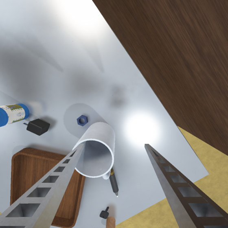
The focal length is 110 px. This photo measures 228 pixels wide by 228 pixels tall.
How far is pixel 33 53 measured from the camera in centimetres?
28.7

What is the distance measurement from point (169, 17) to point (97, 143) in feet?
1.07

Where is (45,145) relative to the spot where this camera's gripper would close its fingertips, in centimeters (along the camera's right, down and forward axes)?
(-20.4, 5.8, 20.7)

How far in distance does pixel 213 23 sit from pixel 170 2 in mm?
84

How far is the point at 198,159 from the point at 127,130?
227mm

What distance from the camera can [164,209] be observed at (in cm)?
114.8

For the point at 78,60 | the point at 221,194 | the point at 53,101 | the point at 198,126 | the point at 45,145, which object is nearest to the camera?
the point at 78,60

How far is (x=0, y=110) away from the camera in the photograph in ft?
0.81

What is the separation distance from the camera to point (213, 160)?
3.352ft

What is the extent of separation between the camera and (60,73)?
0.30m

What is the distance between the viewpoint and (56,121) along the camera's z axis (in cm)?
32.2

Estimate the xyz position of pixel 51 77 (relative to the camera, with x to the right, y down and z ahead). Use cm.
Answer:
(-16.3, -9.6, 29.8)

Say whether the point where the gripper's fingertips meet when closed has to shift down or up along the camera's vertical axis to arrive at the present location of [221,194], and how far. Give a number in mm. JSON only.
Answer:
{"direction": "down", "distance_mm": 732}

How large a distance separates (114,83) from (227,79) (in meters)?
0.22

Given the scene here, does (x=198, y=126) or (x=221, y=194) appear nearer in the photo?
(x=198, y=126)

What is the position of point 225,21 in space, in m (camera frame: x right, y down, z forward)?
(0.140, -0.115, 0.143)

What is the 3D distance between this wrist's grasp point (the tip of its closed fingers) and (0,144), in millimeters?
403

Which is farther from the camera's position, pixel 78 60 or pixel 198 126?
pixel 198 126

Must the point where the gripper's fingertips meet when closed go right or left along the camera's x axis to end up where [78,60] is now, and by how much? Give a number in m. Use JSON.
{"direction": "left", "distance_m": 0.091}

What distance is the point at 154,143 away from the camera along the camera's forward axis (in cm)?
32.7

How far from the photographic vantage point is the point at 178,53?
259mm

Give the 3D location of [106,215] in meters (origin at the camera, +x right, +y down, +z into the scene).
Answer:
(-0.025, 0.337, 0.381)

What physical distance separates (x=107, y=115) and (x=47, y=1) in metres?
0.30

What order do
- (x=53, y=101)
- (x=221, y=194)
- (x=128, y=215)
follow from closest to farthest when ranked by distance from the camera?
(x=53, y=101), (x=128, y=215), (x=221, y=194)

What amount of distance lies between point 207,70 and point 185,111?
24.4cm

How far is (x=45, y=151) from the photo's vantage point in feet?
1.12
